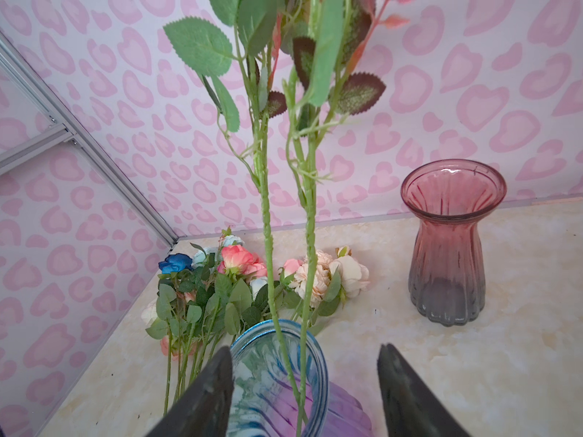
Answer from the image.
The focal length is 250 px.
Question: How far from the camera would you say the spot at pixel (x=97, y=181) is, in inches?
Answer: 28.4

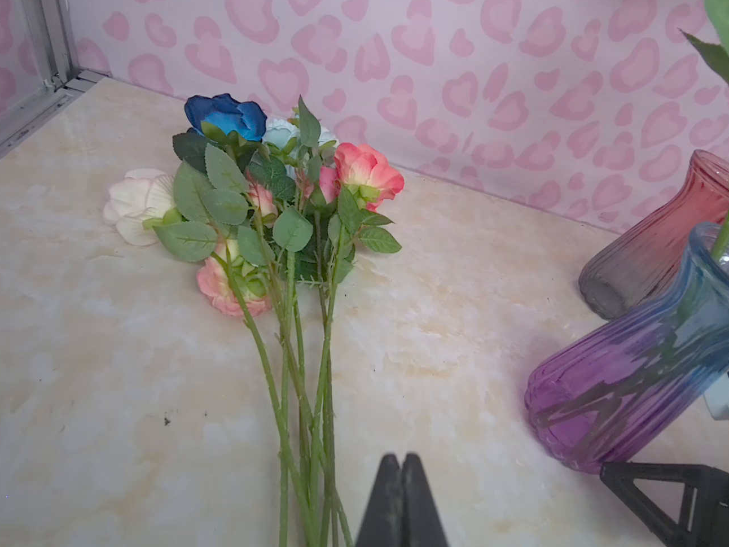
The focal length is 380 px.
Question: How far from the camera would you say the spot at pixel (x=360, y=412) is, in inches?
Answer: 13.3

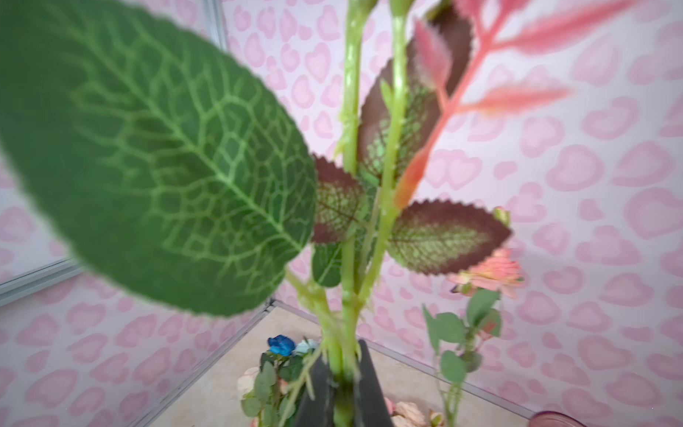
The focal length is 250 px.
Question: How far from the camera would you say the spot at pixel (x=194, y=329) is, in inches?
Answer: 29.2

